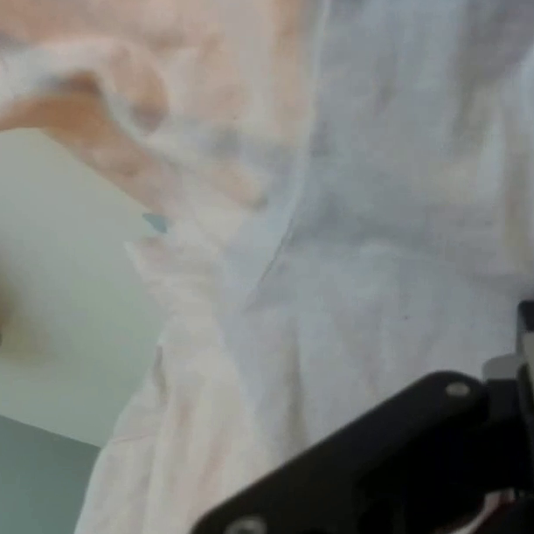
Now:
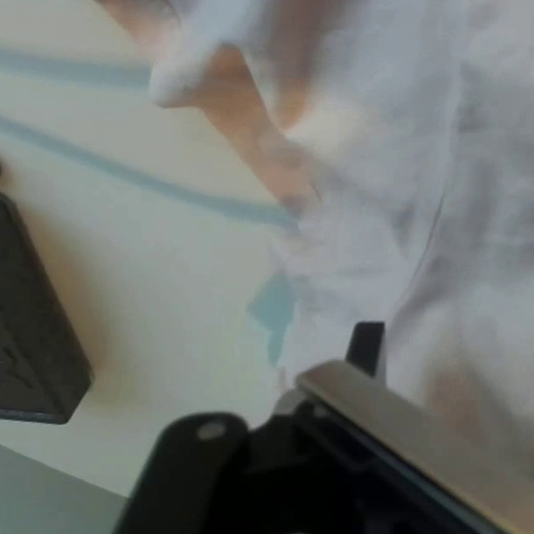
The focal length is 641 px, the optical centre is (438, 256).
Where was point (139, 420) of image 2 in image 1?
[54, 374]
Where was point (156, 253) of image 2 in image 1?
[37, 232]
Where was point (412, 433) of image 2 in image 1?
on the gripper
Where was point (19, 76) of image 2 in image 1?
out of view
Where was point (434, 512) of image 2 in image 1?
on the gripper
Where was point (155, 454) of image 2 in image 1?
on the gripper
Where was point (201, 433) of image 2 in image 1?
on the gripper
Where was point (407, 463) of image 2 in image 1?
on the gripper
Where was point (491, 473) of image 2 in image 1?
on the gripper
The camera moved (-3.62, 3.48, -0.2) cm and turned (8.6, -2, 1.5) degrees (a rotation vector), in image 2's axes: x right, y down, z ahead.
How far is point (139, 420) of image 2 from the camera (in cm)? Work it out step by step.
In image 1: (54, 374)
Lens distortion: small
Without the rotation = (54, 374) rotated by (-8.6, 2, -1.5) degrees = (73, 484)
Parallax in x = 73 − 139 = -66 px
Pixels from centre = 73 − 438 = -365 px
Depth = (focal length × move right − pixels from centre × move ahead) / parallax = (641 × (-3.62) − (-365) × (-0.2)) / (-66) = (-2320.42 − 73) / (-66) = -2393.42 / (-66) = 36.3 cm
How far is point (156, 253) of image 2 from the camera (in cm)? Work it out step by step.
In image 1: (37, 232)
Lens distortion: small
Without the rotation = (37, 232) rotated by (-8.6, 2, -1.5) degrees = (66, 338)
Parallax in x = 66 − 156 = -90 px
Pixels from centre = 66 − 438 = -372 px
Depth = (focal length × move right − pixels from centre × move ahead) / parallax = (641 × (-3.62) − (-372) × (-0.2)) / (-90) = (-2320.42 − 74.4) / (-90) = -2394.82 / (-90) = 26.6 cm
